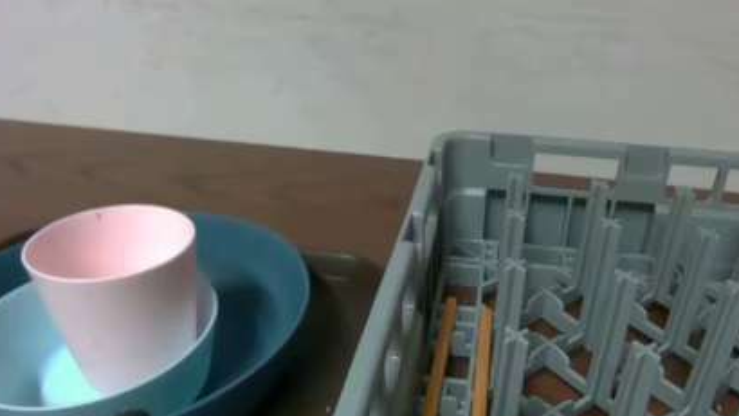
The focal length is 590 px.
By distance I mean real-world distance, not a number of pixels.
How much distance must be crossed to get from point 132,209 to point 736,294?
0.312 m

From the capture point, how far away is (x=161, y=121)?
0.690 meters

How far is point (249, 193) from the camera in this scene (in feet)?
1.849

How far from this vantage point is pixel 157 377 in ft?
0.880

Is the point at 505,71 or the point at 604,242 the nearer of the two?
the point at 604,242

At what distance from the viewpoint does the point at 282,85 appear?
632 mm

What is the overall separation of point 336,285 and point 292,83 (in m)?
0.283

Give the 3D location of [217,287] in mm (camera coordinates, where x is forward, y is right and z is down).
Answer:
(407, -101, 54)

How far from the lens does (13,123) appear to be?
2.418ft

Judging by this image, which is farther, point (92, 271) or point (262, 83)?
point (262, 83)

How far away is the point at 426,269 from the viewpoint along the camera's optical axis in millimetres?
326

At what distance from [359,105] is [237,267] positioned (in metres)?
0.264

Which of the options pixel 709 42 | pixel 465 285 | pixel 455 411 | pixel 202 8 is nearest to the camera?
pixel 455 411

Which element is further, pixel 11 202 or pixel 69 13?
pixel 69 13

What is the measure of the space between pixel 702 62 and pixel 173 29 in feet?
1.700

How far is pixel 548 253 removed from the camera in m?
0.418

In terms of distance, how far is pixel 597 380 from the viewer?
29.5cm

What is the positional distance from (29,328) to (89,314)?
2.85 inches

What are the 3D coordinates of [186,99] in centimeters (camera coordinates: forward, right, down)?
(66.9, -19.5, -11.6)

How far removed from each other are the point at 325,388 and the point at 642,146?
0.266 m

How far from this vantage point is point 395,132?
24.40 inches

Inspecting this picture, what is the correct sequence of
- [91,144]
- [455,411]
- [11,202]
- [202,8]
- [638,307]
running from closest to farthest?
[455,411]
[638,307]
[11,202]
[202,8]
[91,144]

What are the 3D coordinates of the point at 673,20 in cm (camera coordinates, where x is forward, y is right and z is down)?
(50.3, 27.1, -16.7)
